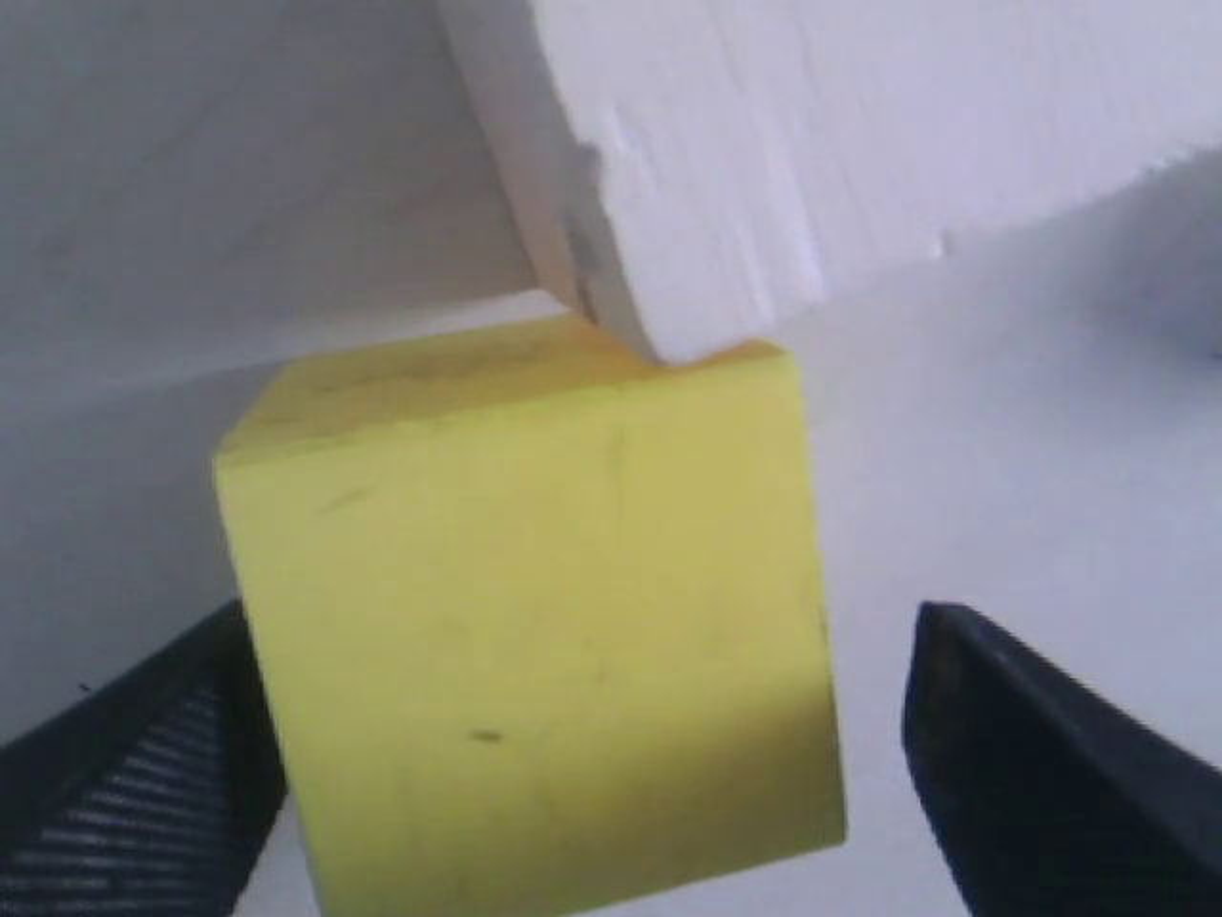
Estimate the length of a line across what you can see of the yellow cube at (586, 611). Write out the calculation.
Physical size ≈ 5.8 cm
Edge pixels: (259, 665), (822, 573)
Apparent size = √((822 - 259)² + (665 - 573)²) = 570 px
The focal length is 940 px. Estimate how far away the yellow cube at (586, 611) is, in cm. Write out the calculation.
Depth = focal length × physical size / apparent size = 940 × 5.8 / 570 = 9.6 cm
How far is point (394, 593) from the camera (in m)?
0.09
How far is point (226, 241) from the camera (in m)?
0.14
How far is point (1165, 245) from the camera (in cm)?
17.0
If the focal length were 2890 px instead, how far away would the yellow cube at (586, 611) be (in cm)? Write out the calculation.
Depth = focal length × physical size / apparent size = 2890 × 5.8 / 570 = 29.4 cm
